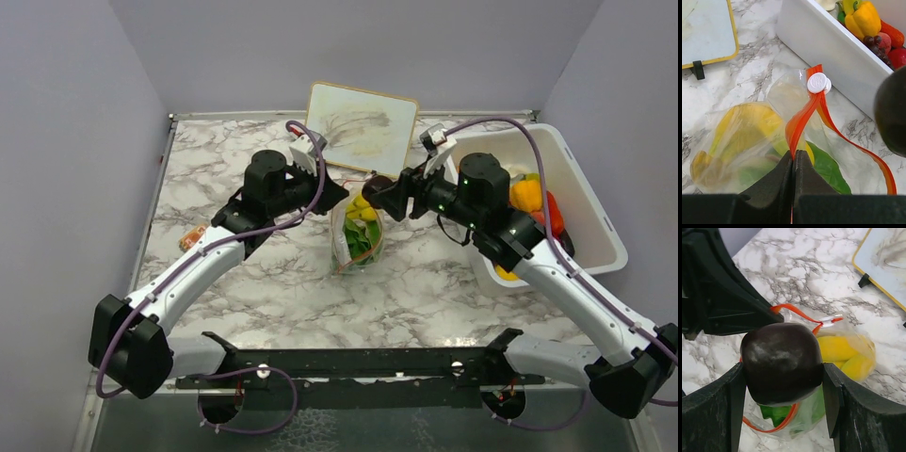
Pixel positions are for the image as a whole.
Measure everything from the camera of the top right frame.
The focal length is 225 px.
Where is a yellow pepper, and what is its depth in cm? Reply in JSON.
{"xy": [864, 18], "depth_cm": 51.4}
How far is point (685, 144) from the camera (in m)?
0.35
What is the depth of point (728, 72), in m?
0.42
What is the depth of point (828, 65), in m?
0.46
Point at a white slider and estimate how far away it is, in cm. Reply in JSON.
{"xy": [817, 83], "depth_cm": 15.9}
